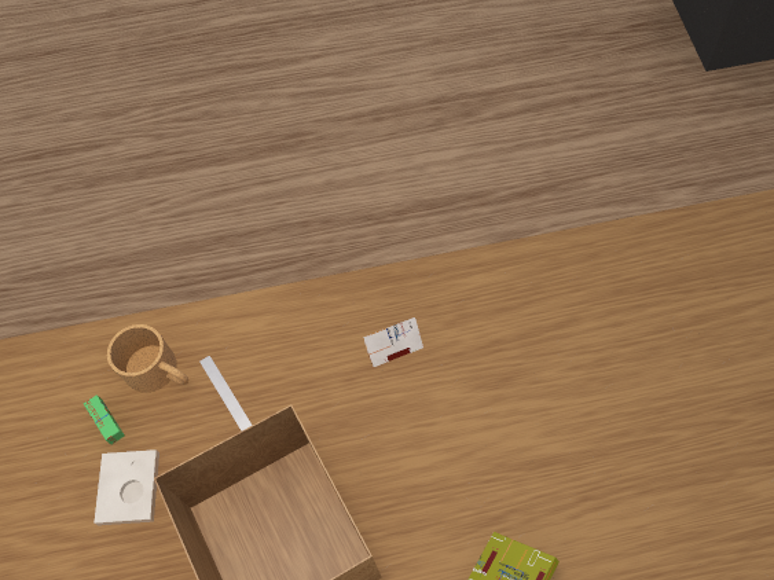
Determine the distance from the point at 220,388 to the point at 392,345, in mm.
242 mm.
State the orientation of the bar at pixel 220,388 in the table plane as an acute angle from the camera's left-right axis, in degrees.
57 deg.
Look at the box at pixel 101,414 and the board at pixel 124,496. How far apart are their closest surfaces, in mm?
15 mm.
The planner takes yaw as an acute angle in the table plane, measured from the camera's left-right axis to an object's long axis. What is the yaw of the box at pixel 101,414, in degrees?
54 deg.
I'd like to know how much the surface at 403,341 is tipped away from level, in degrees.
61 deg.
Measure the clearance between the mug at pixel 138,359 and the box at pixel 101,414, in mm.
38 mm.
